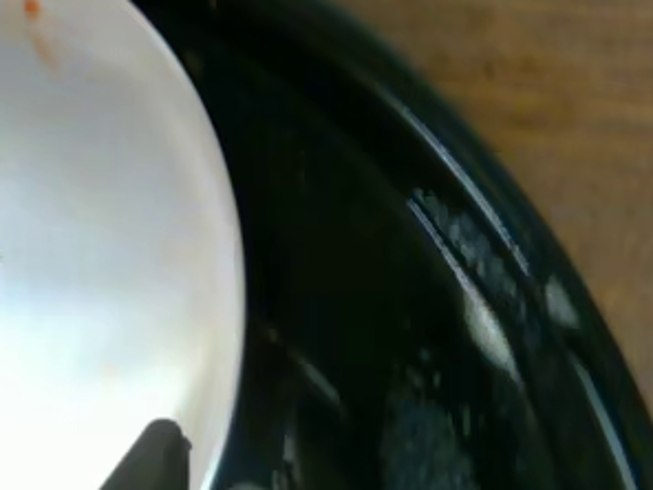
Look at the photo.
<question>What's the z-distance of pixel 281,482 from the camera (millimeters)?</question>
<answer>156 millimeters.</answer>
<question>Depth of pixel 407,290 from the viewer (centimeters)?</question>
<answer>15.4 centimeters.</answer>
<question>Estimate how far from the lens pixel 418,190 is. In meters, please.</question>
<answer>0.147 meters.</answer>
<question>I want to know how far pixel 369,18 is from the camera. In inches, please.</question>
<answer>6.6 inches.</answer>
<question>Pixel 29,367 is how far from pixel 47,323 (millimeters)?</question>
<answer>11 millimeters.</answer>
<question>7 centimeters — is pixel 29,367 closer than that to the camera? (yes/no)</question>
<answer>No.</answer>
